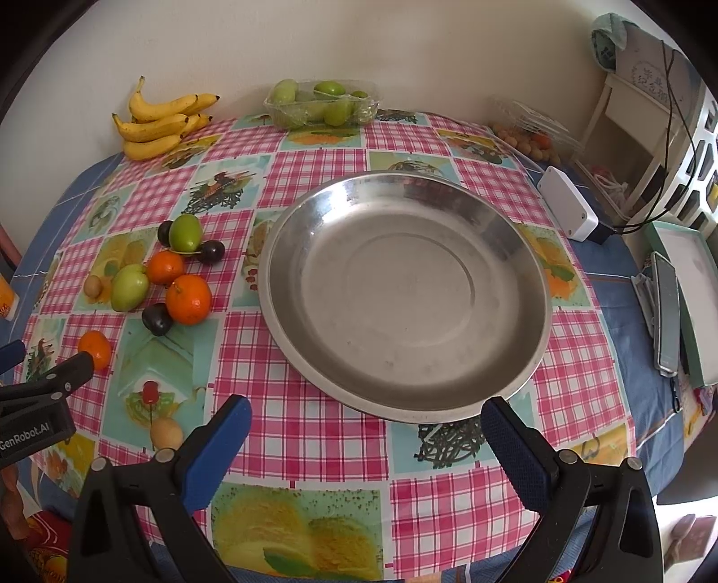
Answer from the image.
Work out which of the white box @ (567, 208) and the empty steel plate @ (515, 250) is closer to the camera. The empty steel plate
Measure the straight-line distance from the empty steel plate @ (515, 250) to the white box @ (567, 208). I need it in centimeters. About 16.2cm
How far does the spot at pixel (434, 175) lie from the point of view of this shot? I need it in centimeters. About 30.8cm
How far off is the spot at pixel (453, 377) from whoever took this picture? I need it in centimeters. About 18.8cm
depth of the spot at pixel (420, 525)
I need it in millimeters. About 135mm
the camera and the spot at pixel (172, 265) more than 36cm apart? No
